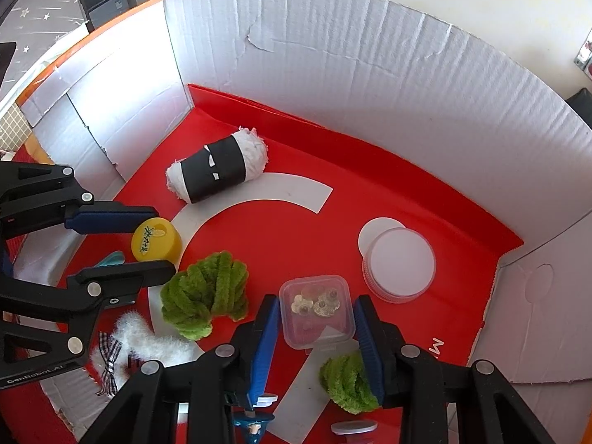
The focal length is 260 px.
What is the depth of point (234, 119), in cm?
16.2
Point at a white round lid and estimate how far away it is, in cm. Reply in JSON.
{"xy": [400, 260], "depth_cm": 12.5}
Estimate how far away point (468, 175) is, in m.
0.112
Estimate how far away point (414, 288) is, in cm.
12.0
